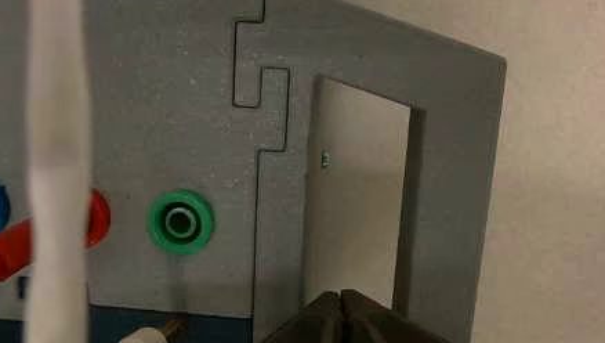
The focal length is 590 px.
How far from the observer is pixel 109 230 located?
4.86 inches

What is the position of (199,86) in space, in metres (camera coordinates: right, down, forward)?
(-0.020, -0.016, 0.116)

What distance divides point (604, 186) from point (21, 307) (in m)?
0.182

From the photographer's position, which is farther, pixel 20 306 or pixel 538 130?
pixel 538 130

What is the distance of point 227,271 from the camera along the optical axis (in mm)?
123

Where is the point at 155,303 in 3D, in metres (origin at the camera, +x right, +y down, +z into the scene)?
(-0.032, 0.029, 0.126)

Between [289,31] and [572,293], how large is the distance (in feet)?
0.505

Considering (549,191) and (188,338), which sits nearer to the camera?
(188,338)

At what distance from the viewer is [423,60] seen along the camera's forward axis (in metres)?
0.112

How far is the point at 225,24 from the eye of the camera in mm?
113

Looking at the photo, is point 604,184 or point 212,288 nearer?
point 212,288

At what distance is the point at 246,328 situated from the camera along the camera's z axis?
0.125 metres

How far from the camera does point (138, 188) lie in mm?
121

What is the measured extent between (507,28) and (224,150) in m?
0.121

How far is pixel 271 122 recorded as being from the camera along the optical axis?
116mm

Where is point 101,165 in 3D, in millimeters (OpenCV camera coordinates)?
(-41, -1, 121)

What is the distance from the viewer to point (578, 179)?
20.0cm

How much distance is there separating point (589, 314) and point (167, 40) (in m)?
0.177

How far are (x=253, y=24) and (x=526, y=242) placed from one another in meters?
0.139

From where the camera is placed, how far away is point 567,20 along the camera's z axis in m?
0.191

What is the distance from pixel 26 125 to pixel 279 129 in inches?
2.02
